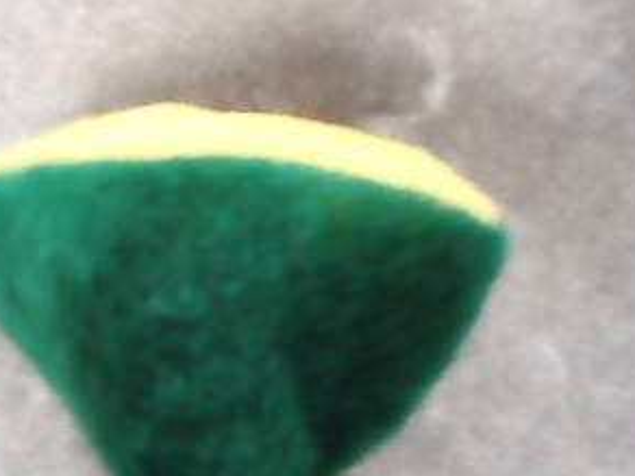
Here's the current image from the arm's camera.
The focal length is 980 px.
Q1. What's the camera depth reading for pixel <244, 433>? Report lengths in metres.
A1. 0.096 m

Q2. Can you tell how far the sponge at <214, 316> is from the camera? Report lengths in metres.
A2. 0.094 m

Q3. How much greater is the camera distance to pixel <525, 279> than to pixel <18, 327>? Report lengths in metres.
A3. 0.037 m

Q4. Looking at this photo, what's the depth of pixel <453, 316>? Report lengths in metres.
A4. 0.110 m

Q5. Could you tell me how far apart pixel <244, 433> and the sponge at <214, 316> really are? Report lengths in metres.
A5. 0.012 m

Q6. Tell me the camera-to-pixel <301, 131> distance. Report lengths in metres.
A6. 0.129 m

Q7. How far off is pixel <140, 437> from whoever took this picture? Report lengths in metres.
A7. 0.095 m

